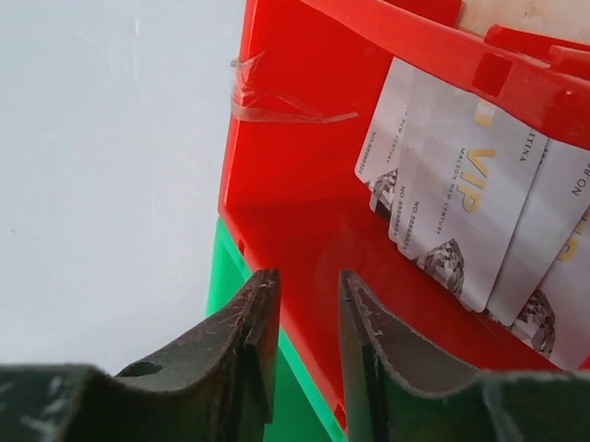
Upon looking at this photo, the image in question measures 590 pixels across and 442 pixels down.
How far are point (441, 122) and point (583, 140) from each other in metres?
0.113

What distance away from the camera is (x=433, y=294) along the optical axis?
193 mm

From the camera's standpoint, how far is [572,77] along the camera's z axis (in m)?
0.075

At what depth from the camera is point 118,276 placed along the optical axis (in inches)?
17.93

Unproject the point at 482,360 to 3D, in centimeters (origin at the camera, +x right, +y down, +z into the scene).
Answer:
(6.9, 5.2, 16.6)

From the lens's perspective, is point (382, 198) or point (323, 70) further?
point (382, 198)

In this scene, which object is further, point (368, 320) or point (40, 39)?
point (40, 39)

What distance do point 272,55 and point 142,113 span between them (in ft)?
0.681

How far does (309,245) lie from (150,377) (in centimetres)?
14.6

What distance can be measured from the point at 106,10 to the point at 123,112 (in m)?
0.075

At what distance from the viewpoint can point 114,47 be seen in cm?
31.8

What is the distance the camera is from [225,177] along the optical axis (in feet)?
0.708

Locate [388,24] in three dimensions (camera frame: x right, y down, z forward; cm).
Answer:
(2.2, -4.7, 10.8)

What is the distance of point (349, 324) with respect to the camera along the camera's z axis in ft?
0.360

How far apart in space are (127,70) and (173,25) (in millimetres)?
46

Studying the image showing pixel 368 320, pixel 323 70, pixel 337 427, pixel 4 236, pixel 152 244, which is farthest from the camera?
pixel 152 244

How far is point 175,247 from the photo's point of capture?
18.26 inches

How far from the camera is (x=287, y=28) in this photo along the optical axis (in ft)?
0.582

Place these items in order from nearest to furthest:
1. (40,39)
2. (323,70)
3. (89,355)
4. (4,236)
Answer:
(323,70) → (40,39) → (4,236) → (89,355)

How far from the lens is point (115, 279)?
1.497 ft

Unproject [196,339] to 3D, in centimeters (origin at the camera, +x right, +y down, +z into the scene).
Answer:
(-1.9, 2.3, 8.9)

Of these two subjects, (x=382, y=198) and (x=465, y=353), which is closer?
(x=465, y=353)

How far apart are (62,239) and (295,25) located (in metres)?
0.312
